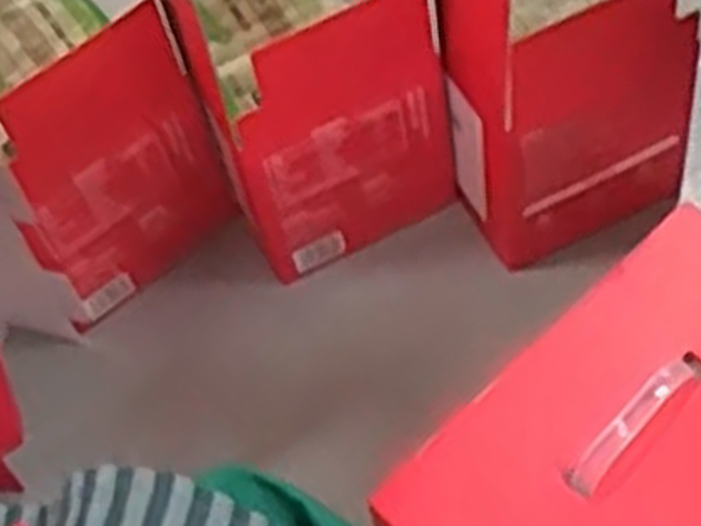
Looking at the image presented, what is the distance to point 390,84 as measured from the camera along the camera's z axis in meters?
0.99

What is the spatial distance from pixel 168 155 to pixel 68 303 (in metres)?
0.15

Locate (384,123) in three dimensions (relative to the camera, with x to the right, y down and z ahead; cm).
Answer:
(2.6, -10.8, 102.9)

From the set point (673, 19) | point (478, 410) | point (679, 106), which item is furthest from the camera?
point (679, 106)

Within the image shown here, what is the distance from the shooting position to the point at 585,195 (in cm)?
109.4

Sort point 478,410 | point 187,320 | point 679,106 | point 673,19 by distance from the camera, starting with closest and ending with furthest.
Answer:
point 478,410 → point 673,19 → point 679,106 → point 187,320

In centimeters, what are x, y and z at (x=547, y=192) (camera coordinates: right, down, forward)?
(15.5, -5.6, 105.2)

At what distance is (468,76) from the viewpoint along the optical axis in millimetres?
949

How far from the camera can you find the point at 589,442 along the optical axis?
80.6 cm

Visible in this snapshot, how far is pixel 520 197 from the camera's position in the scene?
104.4 centimetres

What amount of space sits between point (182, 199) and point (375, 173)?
0.533 ft

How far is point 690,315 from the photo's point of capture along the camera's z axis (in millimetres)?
853

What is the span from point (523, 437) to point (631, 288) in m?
0.13

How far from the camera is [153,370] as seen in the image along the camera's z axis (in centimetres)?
115.5

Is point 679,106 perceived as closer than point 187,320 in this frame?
Yes

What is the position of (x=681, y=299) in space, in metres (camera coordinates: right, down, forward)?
(0.213, 0.024, 0.858)

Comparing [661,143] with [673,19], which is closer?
[673,19]

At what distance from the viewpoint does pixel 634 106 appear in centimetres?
101.0

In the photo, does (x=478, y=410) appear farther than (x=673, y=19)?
No

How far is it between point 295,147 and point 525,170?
0.17m

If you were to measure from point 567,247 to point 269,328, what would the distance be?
0.862 feet

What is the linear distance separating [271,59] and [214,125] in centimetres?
15.9

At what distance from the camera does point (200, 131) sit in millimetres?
1061
